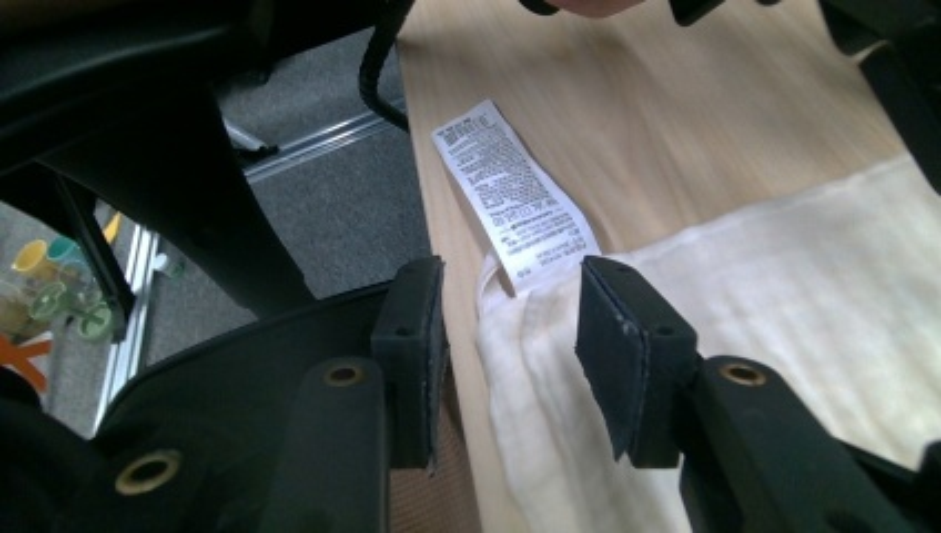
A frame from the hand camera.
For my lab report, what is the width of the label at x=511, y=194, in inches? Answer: ~1.1 in.
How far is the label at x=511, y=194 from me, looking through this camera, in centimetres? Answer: ~17.2 cm.
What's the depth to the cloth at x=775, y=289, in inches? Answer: ~5.2 in.
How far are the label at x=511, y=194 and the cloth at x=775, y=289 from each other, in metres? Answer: ~0.086 m.
